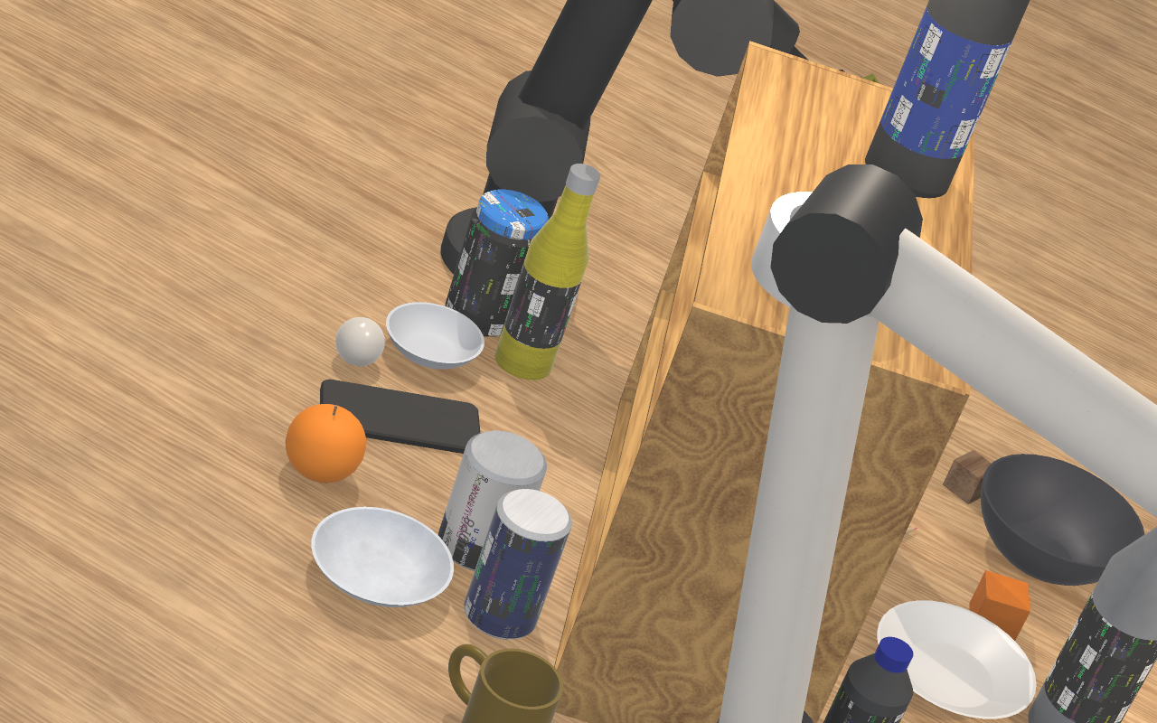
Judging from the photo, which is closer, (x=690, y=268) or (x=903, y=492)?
(x=903, y=492)

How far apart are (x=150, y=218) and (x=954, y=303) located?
1167mm

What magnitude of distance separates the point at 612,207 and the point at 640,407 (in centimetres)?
60.9

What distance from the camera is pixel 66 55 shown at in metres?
2.607

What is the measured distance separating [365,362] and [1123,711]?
2.565ft

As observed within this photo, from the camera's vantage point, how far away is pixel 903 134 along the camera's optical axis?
6.399 ft

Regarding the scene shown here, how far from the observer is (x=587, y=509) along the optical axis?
7.228 ft

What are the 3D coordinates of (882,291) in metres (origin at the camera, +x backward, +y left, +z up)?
(-1.437, -0.187, 0.043)

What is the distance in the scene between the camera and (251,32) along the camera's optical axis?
108.97 inches

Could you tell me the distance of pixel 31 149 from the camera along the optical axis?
2434mm

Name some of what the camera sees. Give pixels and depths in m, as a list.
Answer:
- bowl (381, 557): 2.058 m
- phone (405, 415): 2.228 m

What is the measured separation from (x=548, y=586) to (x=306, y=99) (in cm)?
88.3

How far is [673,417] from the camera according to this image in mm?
1788

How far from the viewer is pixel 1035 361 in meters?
1.442

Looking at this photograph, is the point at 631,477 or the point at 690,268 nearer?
the point at 631,477

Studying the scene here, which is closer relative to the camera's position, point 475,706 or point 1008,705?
point 475,706

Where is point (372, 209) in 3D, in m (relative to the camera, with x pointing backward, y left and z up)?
(-2.526, 0.223, 0.165)

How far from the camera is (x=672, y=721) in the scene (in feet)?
6.400
